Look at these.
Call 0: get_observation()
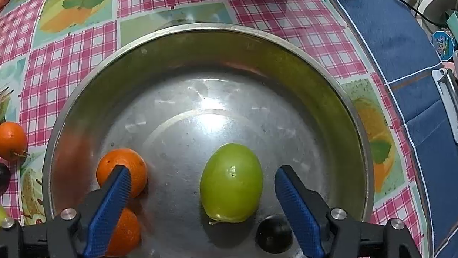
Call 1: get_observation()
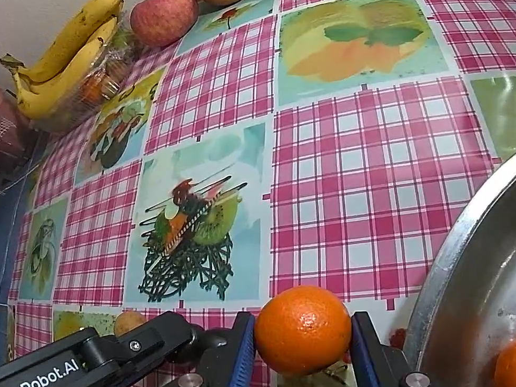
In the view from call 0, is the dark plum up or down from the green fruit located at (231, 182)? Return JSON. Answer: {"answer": "down"}
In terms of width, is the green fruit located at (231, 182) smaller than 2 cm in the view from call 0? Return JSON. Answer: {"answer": false}
